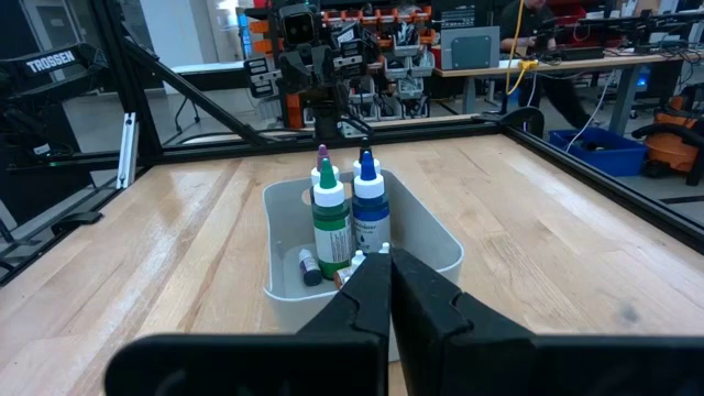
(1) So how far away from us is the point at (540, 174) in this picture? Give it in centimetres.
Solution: 55.1 cm
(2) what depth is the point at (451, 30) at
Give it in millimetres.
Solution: 2122 mm
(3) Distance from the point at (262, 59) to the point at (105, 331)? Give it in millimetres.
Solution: 401 mm
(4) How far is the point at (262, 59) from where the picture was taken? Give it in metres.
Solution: 0.530 m
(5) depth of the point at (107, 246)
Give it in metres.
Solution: 0.446 m
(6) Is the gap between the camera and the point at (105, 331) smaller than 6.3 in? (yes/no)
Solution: no
